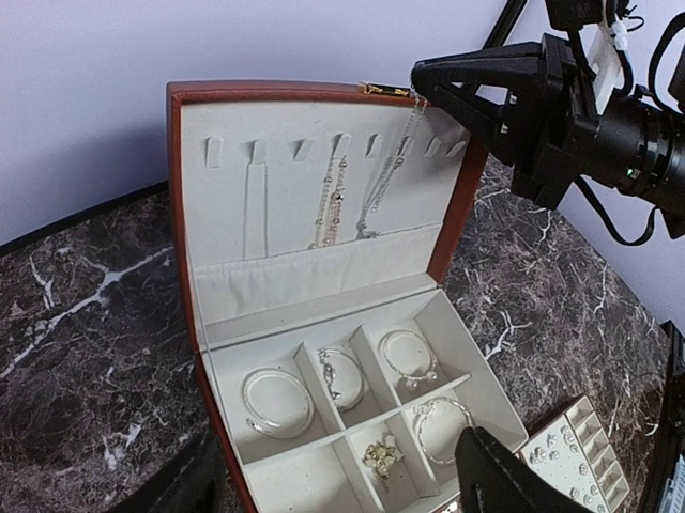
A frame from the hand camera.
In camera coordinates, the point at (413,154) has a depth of 0.250 m.
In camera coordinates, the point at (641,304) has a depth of 0.571 m.
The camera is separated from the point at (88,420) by 0.225 m.
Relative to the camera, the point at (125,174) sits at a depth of 0.372 m.
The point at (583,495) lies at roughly 0.269 m from the camera.
